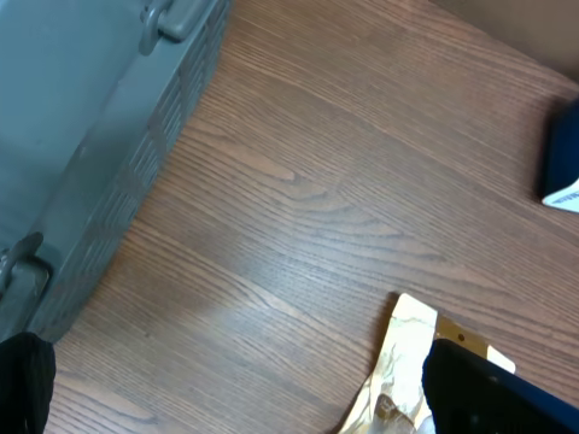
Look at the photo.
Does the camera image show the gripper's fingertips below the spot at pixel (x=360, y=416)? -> no
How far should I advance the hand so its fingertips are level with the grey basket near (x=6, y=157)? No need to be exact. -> around 12in
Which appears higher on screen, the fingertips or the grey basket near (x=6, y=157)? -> the grey basket near (x=6, y=157)
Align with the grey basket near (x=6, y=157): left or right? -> left
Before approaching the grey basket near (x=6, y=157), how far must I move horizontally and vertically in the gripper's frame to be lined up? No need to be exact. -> left 9in, then down 2in
